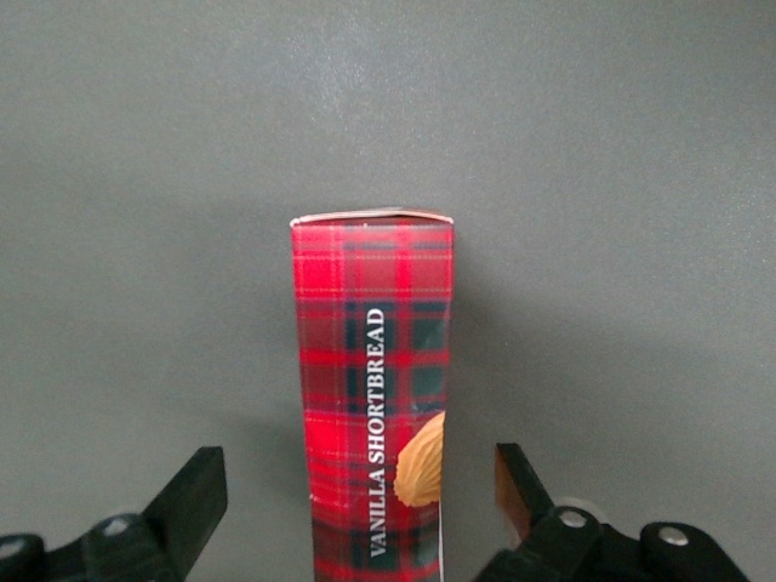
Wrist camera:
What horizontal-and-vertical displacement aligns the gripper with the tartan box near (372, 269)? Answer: 0.007 metres right and 0.066 metres up.
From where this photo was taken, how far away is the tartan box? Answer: 0.117 metres.
